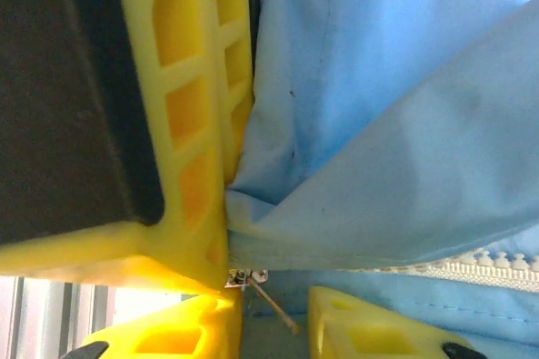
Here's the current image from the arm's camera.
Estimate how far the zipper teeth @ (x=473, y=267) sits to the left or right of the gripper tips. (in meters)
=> 0.046 right
